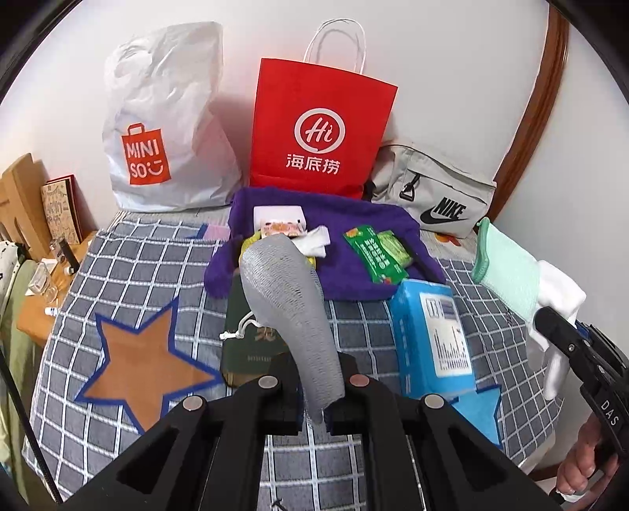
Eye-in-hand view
If I'm looking through this camera, how far away is the beige Nike bag at (437, 189)? Approx. 436 mm.
If I'm looking through this camera, how far away is the blue tissue pack at (433, 335)? Approx. 255 mm.
If I'm looking through this camera, how far away is the green packet at (380, 254)? Approx. 385 mm.
If I'm looking through this camera, how far away is the point at (489, 229)? Approx. 144 mm.
If I'm looking through this camera, how far away is the dark green box at (252, 346)? Approx. 202 mm.
If I'm looking through this camera, how far away is the red paper bag at (319, 126)? Approx. 349 mm.
